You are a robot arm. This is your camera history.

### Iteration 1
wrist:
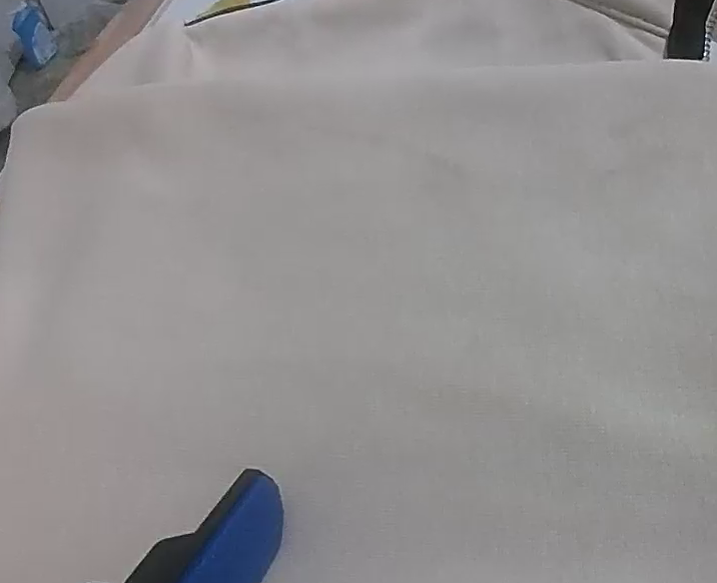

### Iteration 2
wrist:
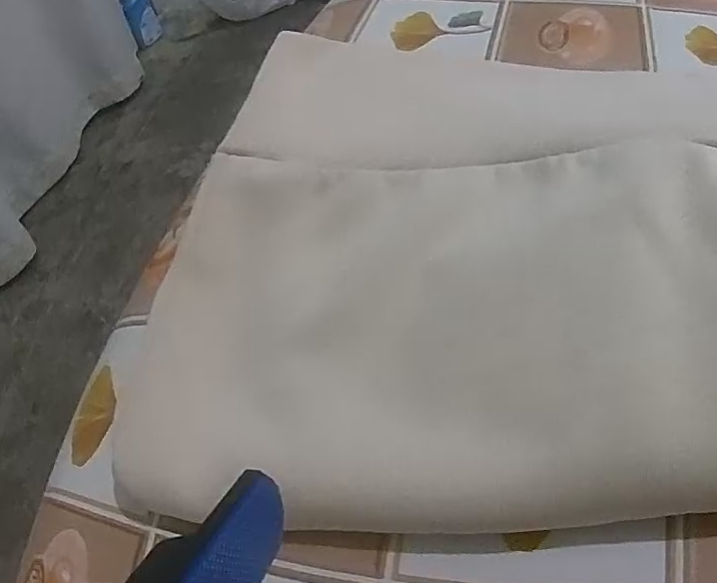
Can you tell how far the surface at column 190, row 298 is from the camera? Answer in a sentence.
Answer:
The camera sees the surface at column 190, row 298 at a depth of 257 mm.
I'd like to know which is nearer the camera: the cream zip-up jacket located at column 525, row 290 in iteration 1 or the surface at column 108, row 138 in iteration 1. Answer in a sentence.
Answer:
From the camera's viewpoint, the closer of the cream zip-up jacket located at column 525, row 290 in iteration 1 and the surface at column 108, row 138 in iteration 1 is the cream zip-up jacket located at column 525, row 290 in iteration 1.
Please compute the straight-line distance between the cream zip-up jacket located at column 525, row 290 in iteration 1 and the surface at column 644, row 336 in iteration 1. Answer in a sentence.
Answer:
The actual distance between the cream zip-up jacket located at column 525, row 290 in iteration 1 and the surface at column 644, row 336 in iteration 1 is close to 27 mm.
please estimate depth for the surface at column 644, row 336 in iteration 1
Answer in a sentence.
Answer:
The z-distance from the camera to the surface at column 644, row 336 in iteration 1 is 114 mm.
